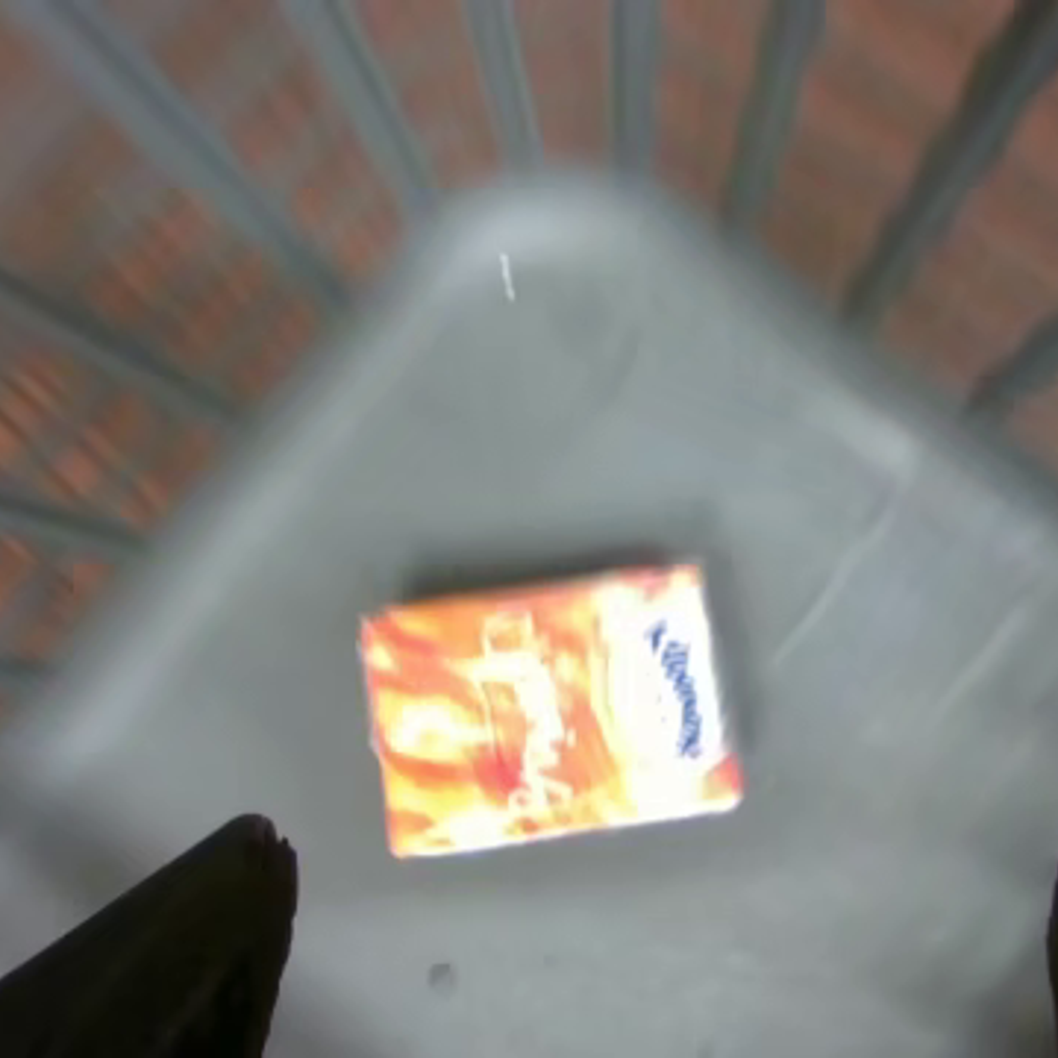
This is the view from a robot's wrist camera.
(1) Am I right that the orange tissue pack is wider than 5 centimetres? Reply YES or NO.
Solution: YES
